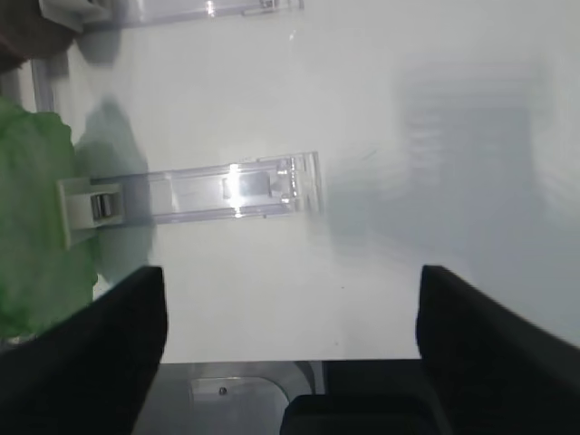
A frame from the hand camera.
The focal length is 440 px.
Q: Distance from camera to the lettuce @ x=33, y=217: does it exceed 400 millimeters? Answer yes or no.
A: No
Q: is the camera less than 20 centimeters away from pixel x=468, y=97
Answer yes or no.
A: No
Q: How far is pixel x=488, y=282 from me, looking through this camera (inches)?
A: ~10.6 inches
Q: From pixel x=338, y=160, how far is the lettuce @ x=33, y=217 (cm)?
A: ~16.8 centimeters
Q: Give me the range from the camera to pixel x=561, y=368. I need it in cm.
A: ~7.1 centimeters
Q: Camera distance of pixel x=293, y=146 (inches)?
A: ~10.8 inches
